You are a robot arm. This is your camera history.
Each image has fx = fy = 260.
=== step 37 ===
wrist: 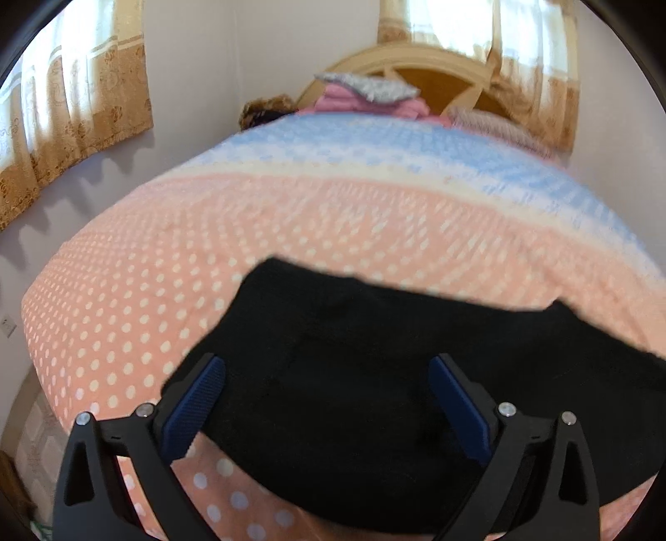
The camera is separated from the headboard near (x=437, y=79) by 1.112 m.
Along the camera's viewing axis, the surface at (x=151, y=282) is 0.194 m out.
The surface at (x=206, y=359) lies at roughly 0.103 m from the camera.
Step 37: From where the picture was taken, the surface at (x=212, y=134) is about 1.401 m away.
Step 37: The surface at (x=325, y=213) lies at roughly 0.279 m from the camera.
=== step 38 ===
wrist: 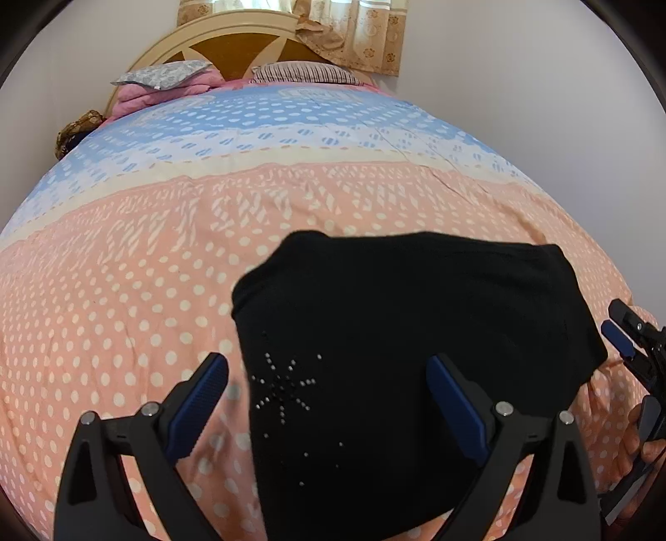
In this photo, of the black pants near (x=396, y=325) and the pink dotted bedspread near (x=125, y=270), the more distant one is the pink dotted bedspread.
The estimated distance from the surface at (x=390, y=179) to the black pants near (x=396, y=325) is 0.254 m.
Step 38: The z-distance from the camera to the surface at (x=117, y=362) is 0.130 m.
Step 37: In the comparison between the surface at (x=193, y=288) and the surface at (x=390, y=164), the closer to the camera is the surface at (x=193, y=288).
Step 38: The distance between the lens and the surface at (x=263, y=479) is 0.083 m.
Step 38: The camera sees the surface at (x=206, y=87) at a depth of 0.856 m.
